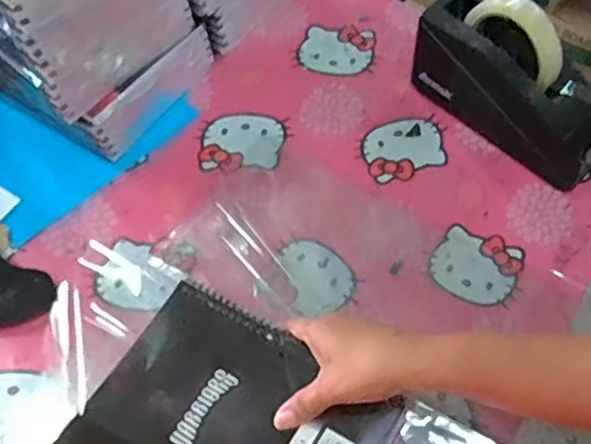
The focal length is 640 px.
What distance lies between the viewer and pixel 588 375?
360 millimetres

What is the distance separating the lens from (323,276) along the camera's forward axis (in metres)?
0.57

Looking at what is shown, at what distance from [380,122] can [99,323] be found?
0.33 meters

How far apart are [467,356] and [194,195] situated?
335mm

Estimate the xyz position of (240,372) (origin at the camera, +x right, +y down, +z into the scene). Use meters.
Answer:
(-0.040, 0.110, 0.469)

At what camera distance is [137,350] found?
1.565 feet

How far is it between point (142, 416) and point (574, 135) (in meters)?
0.43

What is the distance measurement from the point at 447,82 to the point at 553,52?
0.11 metres

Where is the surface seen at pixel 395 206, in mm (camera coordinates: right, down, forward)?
(95, -15, 605)

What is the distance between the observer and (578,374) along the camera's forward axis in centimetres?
36.2

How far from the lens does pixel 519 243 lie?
1.873 feet

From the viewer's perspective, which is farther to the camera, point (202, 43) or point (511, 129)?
point (202, 43)

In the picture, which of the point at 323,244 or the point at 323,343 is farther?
the point at 323,244

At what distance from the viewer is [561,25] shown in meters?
1.52

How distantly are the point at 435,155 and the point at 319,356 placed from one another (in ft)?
0.92

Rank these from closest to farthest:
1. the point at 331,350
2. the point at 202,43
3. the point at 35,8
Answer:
1. the point at 331,350
2. the point at 35,8
3. the point at 202,43

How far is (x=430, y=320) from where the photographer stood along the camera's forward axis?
54.1cm

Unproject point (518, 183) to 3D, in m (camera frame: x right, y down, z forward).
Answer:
(0.217, -0.038, 0.609)

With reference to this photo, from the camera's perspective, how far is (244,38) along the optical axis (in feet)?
2.37

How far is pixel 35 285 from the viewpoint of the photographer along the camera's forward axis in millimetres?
562

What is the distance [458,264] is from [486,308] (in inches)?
1.89

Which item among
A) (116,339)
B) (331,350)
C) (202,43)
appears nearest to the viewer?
(331,350)

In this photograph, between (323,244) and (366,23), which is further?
(366,23)
